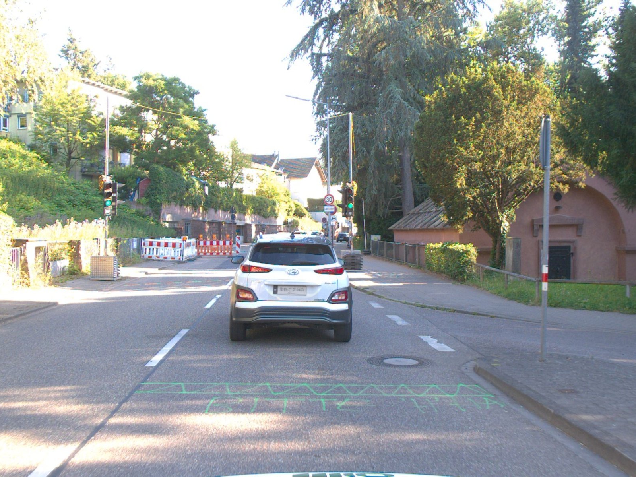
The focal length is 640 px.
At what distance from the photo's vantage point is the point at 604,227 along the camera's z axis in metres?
26.5

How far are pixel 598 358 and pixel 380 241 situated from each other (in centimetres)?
2906

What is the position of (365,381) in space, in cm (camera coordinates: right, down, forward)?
(51, 148, 696)

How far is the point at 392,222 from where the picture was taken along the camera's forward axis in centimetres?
4196

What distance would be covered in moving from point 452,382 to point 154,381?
3.25m

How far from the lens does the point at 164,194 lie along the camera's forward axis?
166 feet

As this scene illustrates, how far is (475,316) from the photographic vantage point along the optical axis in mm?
13551

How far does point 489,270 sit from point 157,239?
76.2 ft

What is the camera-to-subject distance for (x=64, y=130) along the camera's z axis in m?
54.0

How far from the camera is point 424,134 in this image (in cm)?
2088

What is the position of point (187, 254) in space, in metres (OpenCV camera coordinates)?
(-7.04, 0.80, 34.66)

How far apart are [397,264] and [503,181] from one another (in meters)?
8.05

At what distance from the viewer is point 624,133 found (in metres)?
15.5

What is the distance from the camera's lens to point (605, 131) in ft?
49.3

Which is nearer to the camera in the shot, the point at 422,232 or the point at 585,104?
the point at 585,104

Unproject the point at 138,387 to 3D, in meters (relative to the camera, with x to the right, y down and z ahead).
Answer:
(-1.89, 1.50, 6.74)

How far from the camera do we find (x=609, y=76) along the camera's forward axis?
15.4m

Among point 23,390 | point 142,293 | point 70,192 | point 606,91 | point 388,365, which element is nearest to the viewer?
point 23,390

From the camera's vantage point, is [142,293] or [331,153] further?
[331,153]

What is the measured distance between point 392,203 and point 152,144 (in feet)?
83.0

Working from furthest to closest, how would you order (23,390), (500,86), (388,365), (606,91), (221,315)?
1. (500,86)
2. (606,91)
3. (221,315)
4. (388,365)
5. (23,390)

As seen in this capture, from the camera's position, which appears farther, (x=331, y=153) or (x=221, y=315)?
(x=331, y=153)

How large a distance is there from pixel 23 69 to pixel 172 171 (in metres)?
41.3
